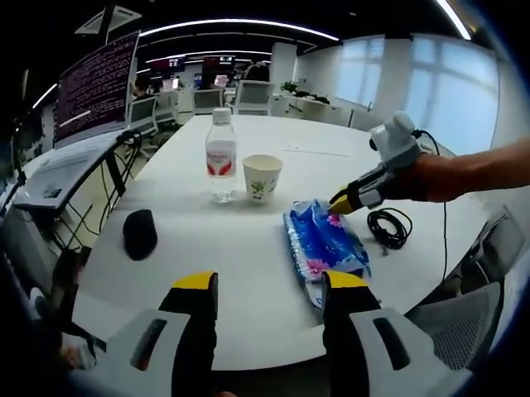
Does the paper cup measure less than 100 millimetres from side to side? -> Yep
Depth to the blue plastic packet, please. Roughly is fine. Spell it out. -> Two hundred forty-two millimetres
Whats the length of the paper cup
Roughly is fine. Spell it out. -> Ninety-five millimetres
